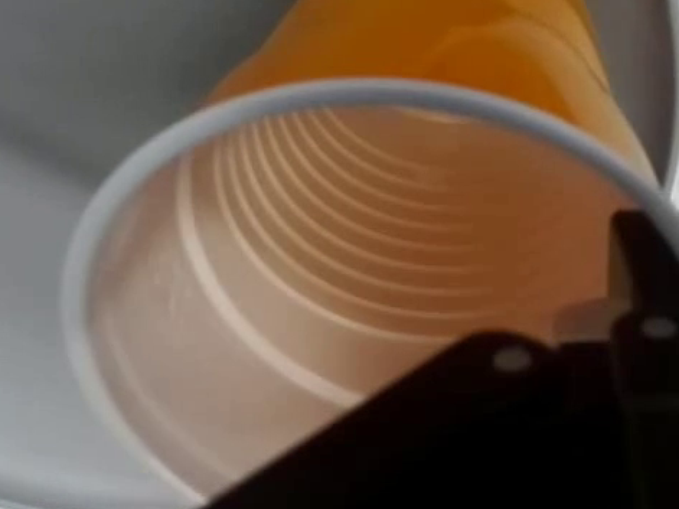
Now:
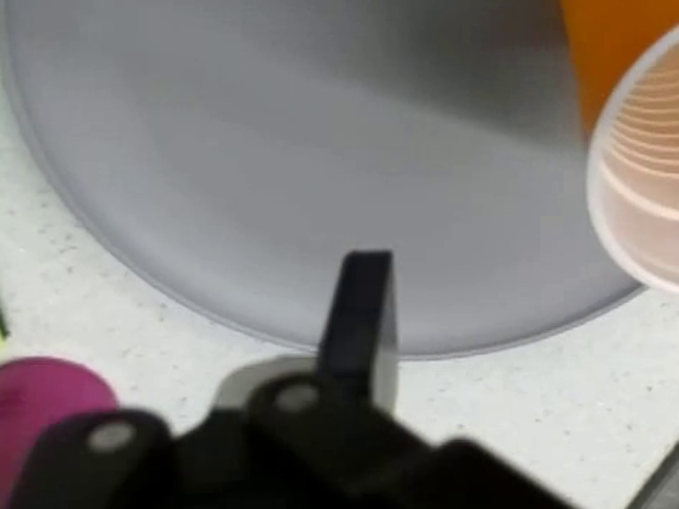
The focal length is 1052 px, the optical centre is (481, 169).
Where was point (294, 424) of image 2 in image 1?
on the gripper
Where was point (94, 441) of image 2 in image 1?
on the gripper
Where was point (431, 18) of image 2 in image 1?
[154, 72]
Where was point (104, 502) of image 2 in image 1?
on the gripper
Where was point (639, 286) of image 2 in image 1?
hidden
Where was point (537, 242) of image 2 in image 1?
hidden
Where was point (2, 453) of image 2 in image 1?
out of view
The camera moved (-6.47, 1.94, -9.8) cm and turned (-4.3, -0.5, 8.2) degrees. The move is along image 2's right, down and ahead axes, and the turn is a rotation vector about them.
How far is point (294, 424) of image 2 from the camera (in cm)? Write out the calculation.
Match in image 1: it moves with the camera, so can't triangulate
Depth ≈ 10.7 cm
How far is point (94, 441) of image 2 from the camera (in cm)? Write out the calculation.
Match in image 1: it moves with the camera, so can't triangulate
Depth ≈ 10.5 cm
